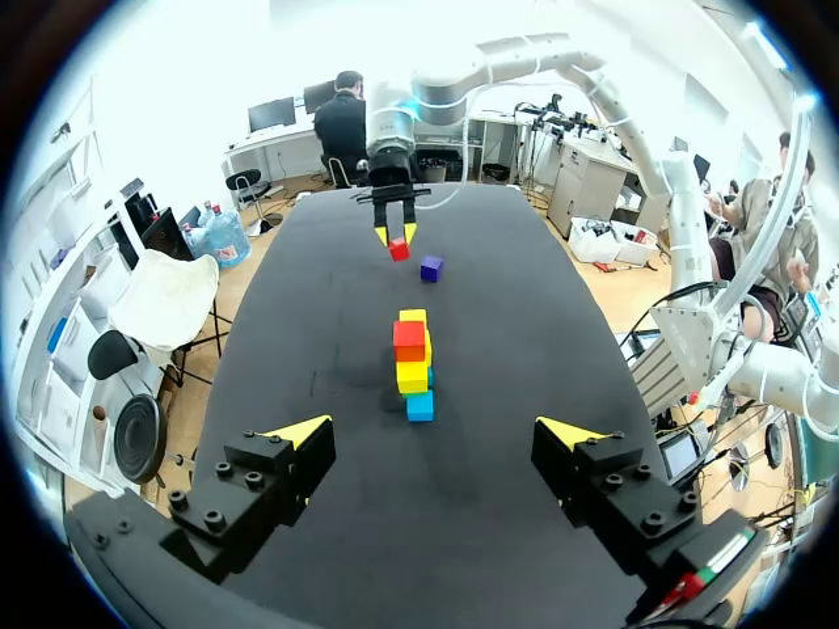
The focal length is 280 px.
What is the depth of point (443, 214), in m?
0.651
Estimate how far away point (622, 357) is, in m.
0.394
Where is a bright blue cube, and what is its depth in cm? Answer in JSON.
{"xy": [421, 402], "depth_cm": 31.2}
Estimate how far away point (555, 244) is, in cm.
58.8
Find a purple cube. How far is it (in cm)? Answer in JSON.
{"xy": [433, 265], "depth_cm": 47.1}
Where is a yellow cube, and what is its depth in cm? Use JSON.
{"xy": [412, 374], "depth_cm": 27.5}
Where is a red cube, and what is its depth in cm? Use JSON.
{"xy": [409, 333], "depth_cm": 26.9}
